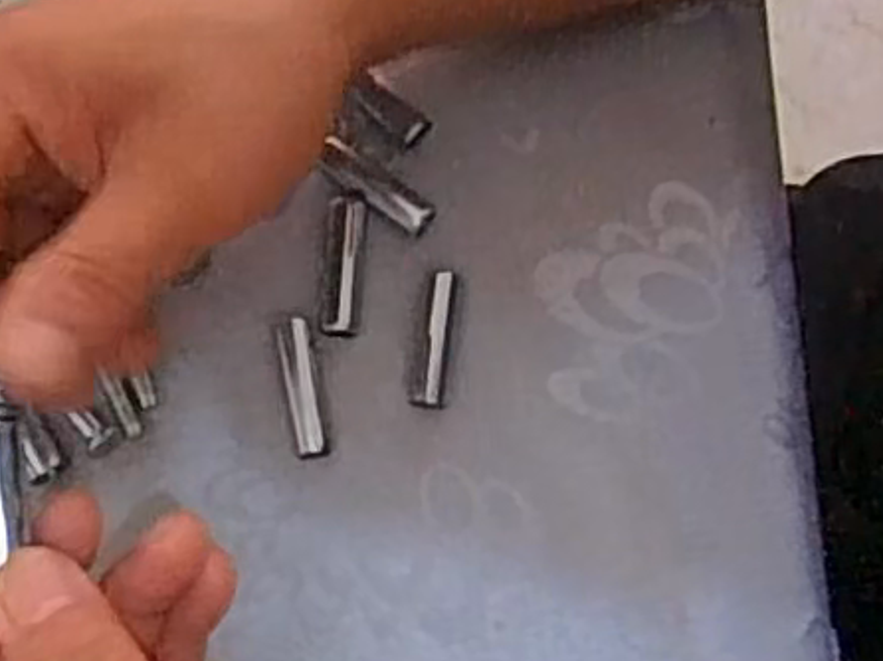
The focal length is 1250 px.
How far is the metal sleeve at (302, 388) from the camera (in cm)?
35.4
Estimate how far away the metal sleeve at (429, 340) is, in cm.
36.0
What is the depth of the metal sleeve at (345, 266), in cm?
36.2
